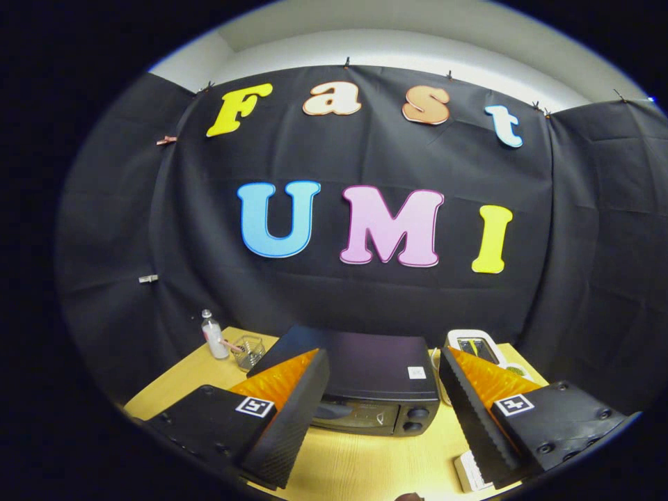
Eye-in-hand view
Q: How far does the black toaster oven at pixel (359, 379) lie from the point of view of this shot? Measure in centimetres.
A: ~32.2 cm.
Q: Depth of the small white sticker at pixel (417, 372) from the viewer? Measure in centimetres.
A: ~32.7 cm.
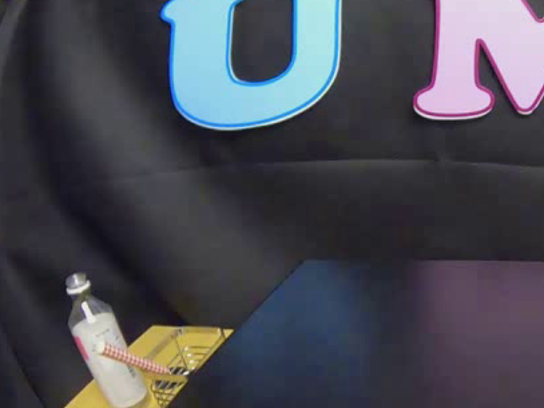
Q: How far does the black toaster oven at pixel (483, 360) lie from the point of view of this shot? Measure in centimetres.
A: ~17.2 cm.
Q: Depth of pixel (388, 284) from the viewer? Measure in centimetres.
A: ~28.2 cm.
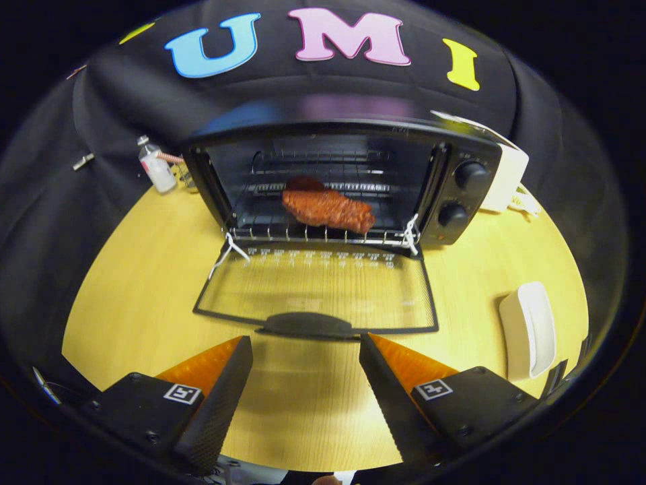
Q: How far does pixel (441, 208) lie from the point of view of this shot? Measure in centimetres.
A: ~22.8 cm.
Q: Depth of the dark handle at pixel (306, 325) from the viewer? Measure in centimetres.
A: ~20.6 cm.
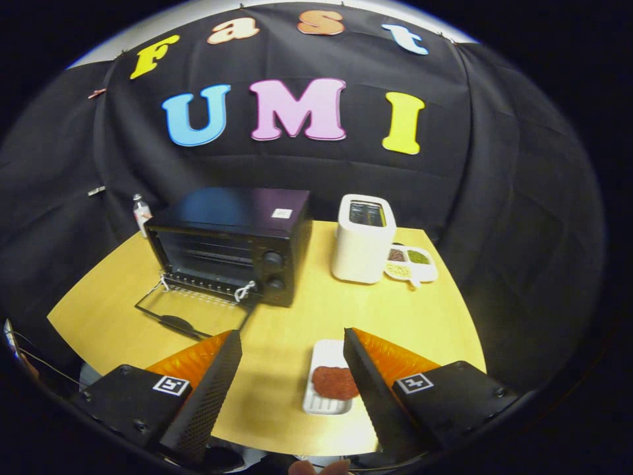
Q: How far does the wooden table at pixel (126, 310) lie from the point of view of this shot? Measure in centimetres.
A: ~34.6 cm.
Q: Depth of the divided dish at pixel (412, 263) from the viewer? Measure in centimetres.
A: ~52.8 cm.
